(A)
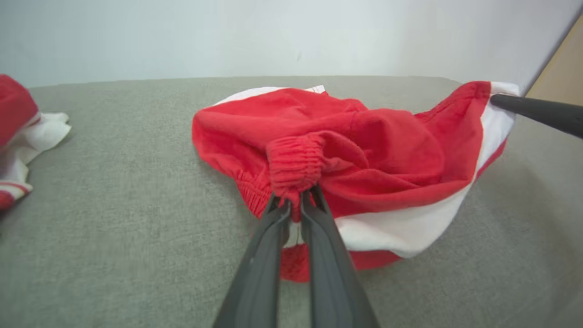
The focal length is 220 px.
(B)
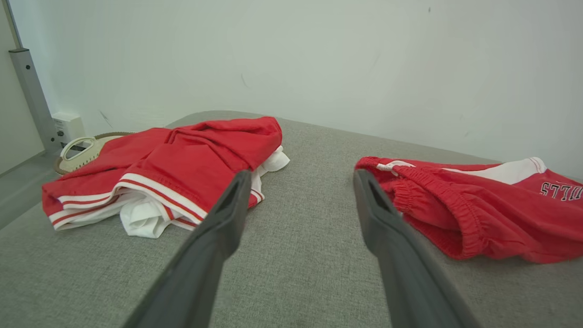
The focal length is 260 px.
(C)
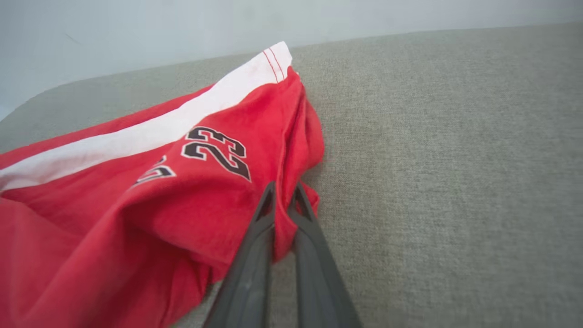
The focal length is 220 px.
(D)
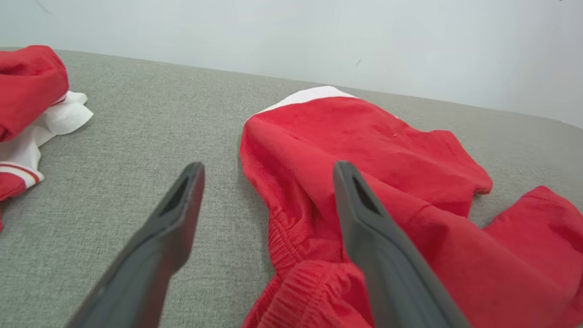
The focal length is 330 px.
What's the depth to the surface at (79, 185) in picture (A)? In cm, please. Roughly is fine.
17 centimeters
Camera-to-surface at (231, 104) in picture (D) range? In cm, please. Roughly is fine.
33 centimeters
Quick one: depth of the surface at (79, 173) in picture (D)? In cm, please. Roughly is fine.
21 centimeters
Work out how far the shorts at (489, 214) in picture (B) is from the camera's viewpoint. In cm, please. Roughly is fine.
21 centimeters
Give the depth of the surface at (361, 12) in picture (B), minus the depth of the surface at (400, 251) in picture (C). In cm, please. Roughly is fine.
41 centimeters
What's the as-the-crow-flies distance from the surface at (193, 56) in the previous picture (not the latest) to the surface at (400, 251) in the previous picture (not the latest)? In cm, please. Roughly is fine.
44 centimeters
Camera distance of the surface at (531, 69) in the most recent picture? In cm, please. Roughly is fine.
73 centimeters
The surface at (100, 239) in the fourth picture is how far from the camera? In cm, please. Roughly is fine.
18 centimeters
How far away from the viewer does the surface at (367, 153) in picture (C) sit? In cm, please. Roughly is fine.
14 centimeters
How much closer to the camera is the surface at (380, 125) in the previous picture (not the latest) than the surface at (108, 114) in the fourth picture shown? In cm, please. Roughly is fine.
11 centimeters
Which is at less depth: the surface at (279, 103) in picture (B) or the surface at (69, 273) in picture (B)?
the surface at (69, 273) in picture (B)
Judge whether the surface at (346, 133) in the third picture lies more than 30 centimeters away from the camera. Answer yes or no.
no
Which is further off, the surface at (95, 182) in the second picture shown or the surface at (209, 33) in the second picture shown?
the surface at (209, 33) in the second picture shown
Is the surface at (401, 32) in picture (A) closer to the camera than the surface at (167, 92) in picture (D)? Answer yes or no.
no
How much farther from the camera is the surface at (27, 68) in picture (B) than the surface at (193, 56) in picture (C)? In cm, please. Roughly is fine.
25 centimeters
